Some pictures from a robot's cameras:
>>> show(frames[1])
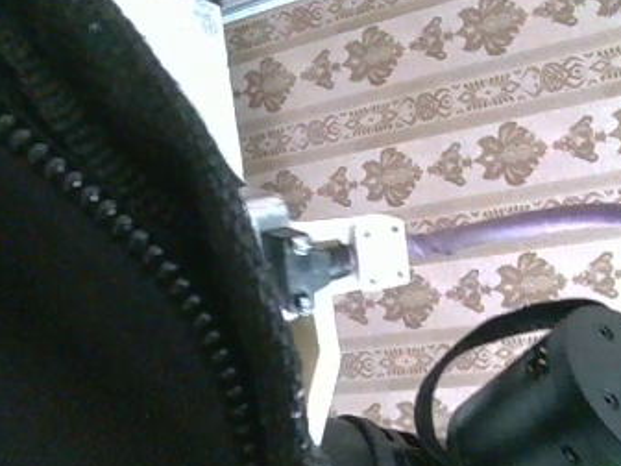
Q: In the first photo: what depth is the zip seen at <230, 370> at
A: 6.1 centimetres
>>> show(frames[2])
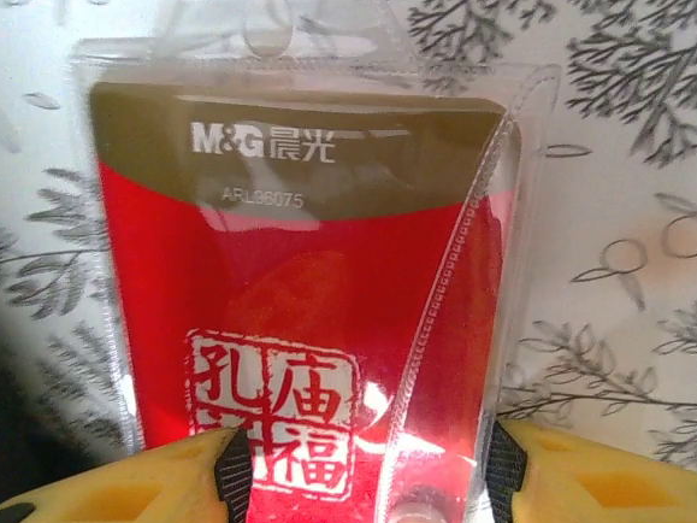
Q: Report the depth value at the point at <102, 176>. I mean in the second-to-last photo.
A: 6.5 centimetres
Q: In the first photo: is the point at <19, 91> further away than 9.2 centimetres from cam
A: No
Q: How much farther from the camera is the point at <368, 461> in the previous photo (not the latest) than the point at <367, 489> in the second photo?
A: 14.3 centimetres
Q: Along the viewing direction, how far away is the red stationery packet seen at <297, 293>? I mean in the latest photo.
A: 8.0 centimetres
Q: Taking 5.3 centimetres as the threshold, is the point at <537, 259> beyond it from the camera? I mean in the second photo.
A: Yes
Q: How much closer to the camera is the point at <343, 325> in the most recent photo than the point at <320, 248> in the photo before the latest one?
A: 12.8 centimetres
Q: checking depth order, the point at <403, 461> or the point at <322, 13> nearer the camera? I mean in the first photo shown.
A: The point at <403, 461>
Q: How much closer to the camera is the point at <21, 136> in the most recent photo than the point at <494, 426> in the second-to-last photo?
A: 11.7 centimetres
